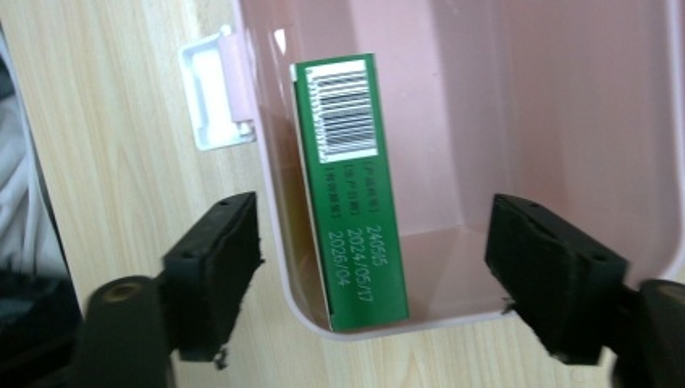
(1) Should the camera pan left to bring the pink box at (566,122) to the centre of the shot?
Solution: No.
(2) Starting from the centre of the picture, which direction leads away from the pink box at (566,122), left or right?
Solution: Left.
